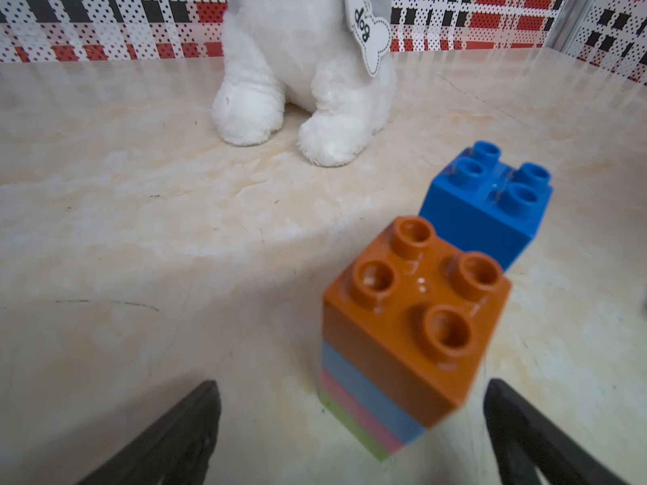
> From the camera's point of view, is point x=259, y=31 or point x=490, y=218 farther away?
Point x=259, y=31 is deeper.
> How far into the scene is point x=280, y=363, counting from the camera?
Point x=280, y=363 sits about 4.8in away.
> What depth does the camera see point x=621, y=286 at?
Roughly 5.9in from the viewpoint.
